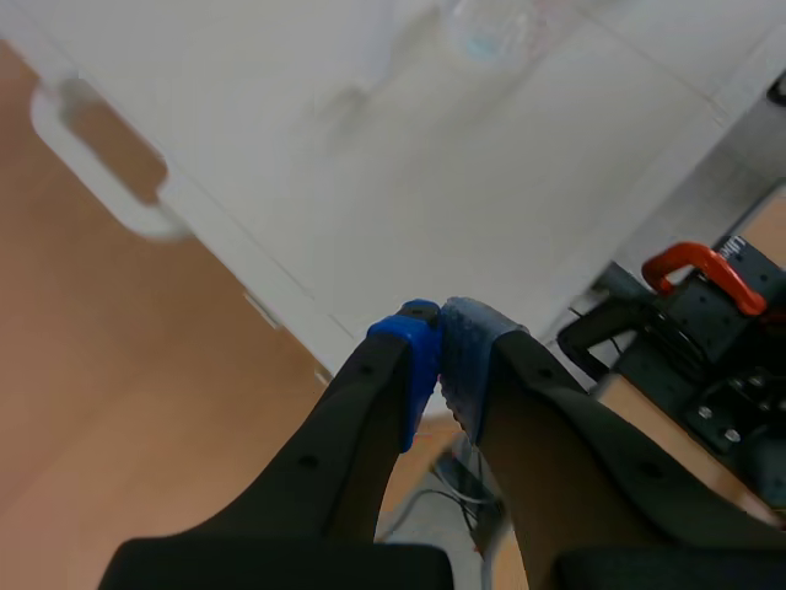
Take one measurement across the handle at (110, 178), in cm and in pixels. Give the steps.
True span ≈ 12.8 cm
Edges: (33, 97), (167, 239)
Span in pixels = sqrt((167 - 33)^2 + (239 - 97)^2) = 195 px
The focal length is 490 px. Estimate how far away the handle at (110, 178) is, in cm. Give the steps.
Distance from the camera = focal length * true span / span in pixels = 490 * 12.8 / 195 = 32.2 cm
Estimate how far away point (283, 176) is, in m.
0.282
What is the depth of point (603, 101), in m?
0.290
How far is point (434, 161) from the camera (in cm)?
28.3
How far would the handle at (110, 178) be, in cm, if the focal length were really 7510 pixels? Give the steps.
Distance from the camera = focal length * true span / span in pixels = 7510 * 12.8 / 195 = 493.0 cm
